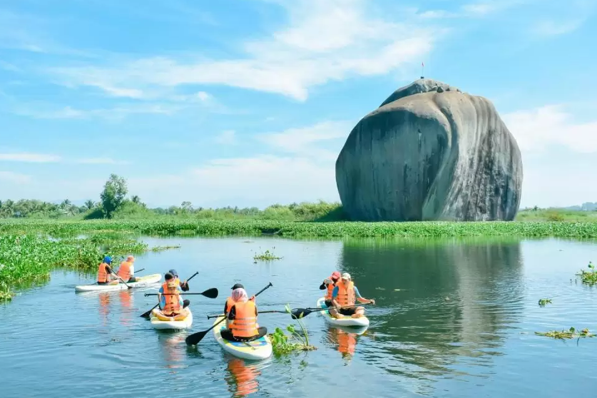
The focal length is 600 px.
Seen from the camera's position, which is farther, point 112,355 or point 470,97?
point 470,97

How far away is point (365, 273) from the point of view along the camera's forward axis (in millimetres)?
24883

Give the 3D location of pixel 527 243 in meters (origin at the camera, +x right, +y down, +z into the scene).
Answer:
(15.02, 2.94, 39.47)

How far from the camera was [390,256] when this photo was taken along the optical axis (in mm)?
31331

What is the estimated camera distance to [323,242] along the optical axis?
41115 mm

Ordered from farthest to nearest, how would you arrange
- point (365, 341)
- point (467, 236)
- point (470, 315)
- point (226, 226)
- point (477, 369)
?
point (226, 226), point (467, 236), point (470, 315), point (365, 341), point (477, 369)

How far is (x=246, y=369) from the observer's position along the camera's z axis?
1149 centimetres

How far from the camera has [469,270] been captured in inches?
1019

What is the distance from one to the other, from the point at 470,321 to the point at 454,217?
151ft

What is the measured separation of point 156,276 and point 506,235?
32.3 meters

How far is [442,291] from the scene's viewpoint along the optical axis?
20583 millimetres

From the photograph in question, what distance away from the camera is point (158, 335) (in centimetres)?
1424

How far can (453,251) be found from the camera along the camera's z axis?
112ft

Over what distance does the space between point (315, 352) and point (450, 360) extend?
9.21 ft

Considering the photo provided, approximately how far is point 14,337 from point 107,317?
295 centimetres

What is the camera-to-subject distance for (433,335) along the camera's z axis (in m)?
14.2

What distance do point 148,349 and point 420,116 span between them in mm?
49718

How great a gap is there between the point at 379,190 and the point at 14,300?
47.3 m

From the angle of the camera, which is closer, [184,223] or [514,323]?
[514,323]

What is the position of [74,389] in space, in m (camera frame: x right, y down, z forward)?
(-3.89, 3.31, 10.33)

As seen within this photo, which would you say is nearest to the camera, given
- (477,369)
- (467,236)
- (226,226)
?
(477,369)

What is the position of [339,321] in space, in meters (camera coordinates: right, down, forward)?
(1.02, 3.06, 14.91)
